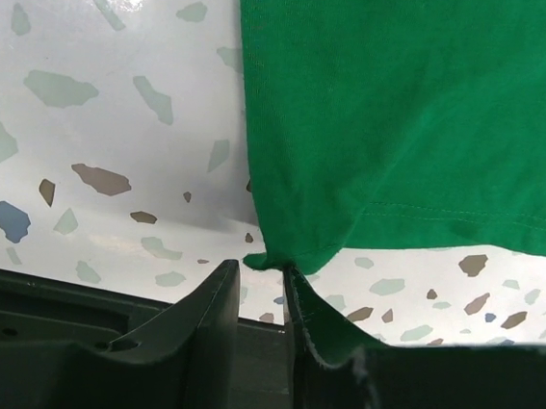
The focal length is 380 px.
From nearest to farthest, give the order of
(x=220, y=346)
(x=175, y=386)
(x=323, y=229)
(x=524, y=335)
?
(x=175, y=386) → (x=220, y=346) → (x=323, y=229) → (x=524, y=335)

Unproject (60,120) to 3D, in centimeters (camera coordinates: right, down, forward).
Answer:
(-7.1, -2.8, 12.6)

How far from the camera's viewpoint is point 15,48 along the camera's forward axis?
0.111 meters

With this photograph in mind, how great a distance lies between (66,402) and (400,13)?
0.407 feet

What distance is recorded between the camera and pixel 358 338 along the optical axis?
7.5 cm

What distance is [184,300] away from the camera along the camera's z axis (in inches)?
3.96

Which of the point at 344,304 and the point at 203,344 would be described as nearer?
the point at 203,344

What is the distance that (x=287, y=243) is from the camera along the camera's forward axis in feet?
0.529

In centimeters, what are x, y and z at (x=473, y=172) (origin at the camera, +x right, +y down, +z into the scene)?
(8.4, -1.3, 15.5)

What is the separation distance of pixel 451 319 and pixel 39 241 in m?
0.228

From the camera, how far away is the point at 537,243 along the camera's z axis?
18.4cm

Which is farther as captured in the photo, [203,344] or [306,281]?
[306,281]

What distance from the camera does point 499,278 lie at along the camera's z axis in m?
0.208

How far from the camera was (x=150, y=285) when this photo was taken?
0.183m

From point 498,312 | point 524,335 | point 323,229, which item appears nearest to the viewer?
point 323,229

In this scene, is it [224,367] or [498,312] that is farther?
[498,312]

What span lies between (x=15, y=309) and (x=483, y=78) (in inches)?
8.54

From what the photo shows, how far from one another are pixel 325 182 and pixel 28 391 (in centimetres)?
12.7

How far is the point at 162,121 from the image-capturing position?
5.12 inches

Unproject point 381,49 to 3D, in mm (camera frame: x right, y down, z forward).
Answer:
(35, -50, 119)

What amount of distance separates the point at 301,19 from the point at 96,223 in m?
0.112

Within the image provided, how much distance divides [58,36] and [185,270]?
10.8 cm

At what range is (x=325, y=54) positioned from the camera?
11.9cm
